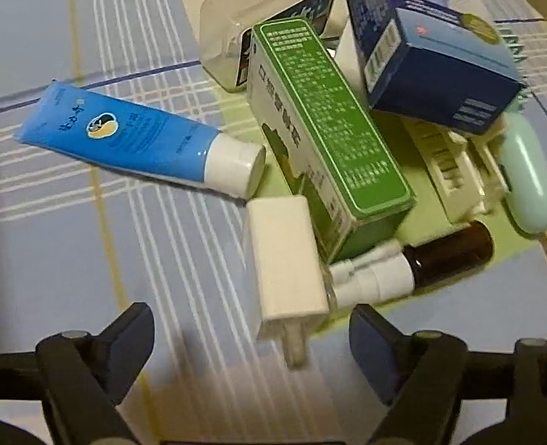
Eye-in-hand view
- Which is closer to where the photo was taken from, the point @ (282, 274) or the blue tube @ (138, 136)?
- the point @ (282, 274)
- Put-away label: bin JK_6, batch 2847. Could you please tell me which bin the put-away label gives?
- The label gives bin JK_6.
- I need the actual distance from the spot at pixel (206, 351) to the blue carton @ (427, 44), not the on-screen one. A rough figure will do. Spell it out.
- sixteen centimetres
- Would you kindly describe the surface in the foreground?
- It is a bluish-grey surface with a pattern of lines, like a checked cloth.
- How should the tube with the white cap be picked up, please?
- Gently, without squeezing it hard.
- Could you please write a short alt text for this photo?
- A gripper's dark fingers reach toward a cluster of small household items on a cloth.
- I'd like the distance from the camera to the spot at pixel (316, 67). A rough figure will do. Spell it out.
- twenty-one centimetres
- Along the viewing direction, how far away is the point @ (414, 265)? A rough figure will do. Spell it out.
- twenty-one centimetres
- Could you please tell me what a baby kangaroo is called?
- A joey.
